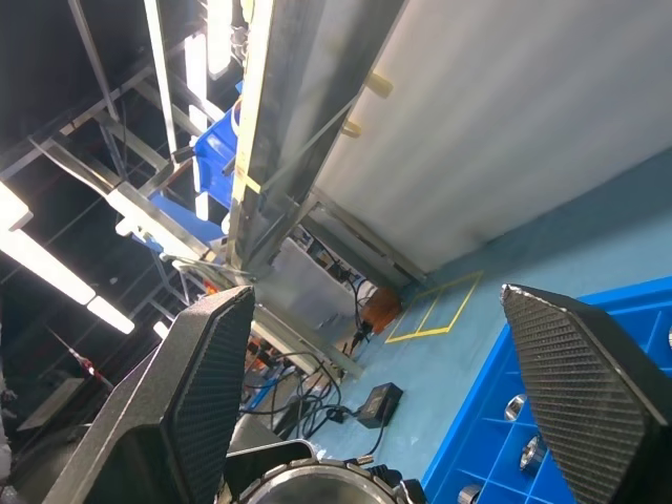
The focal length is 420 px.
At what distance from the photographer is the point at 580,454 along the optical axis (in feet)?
0.242

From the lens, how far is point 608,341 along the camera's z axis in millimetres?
71

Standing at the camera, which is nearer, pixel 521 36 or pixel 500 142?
pixel 521 36

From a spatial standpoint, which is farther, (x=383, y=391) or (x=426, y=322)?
(x=426, y=322)

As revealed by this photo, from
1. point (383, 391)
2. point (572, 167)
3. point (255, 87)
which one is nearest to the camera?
point (255, 87)

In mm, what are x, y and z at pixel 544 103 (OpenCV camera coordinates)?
(305, -208, 578)

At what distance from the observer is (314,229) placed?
1.180 metres

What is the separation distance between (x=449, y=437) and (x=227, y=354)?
39.5 cm

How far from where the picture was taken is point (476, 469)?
0.397m

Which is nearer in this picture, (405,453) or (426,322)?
(405,453)

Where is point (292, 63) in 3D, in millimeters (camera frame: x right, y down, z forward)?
(-39, -202, 445)

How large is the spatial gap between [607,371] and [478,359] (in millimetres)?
562

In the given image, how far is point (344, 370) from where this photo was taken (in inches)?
38.17

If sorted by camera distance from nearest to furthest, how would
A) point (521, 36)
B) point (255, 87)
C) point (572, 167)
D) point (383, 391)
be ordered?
point (255, 87), point (521, 36), point (572, 167), point (383, 391)

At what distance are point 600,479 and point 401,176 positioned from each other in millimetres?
848

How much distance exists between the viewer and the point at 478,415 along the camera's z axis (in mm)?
417

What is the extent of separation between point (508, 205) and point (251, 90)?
20.71 inches

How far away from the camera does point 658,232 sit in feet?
1.443

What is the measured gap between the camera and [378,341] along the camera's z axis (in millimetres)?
1016

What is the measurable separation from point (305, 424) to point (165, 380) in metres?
1.027

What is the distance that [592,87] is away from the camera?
0.524 m

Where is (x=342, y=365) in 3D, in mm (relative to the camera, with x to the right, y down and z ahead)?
(34, 269, 969)

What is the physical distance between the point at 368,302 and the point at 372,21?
0.686 meters
